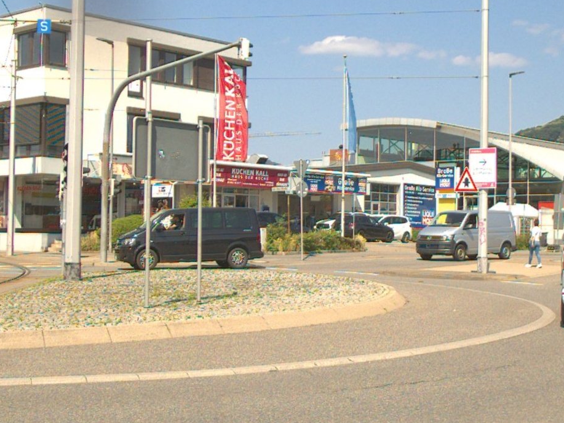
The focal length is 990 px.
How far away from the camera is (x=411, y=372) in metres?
9.91

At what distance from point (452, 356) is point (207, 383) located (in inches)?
130

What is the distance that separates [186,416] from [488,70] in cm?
2515

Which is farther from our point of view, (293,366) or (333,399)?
(293,366)

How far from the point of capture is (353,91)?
142ft

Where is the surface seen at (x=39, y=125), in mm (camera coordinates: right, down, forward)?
(-11808, -3972, 48311)

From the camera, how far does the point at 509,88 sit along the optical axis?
53643 millimetres

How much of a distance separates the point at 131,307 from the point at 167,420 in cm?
684

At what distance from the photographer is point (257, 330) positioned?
42.5 feet

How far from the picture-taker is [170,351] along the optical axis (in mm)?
10884

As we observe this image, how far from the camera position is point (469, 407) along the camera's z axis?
8.08m

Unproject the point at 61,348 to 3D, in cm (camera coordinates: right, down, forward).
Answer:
(-250, 149, 1126)

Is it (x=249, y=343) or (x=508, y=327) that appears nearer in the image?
(x=249, y=343)

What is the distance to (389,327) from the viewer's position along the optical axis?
13.4m

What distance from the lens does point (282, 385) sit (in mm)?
9048

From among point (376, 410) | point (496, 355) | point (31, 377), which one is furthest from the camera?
point (496, 355)

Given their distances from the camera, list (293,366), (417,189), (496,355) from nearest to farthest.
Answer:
(293,366) < (496,355) < (417,189)

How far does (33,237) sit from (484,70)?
26.2 metres

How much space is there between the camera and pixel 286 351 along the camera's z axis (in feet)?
35.9

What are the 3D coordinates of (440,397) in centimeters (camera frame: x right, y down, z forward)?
(137, 153, 860)

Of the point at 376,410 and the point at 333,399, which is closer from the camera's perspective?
the point at 376,410

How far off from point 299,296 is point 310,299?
0.91m

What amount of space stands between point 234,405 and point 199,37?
1925 inches
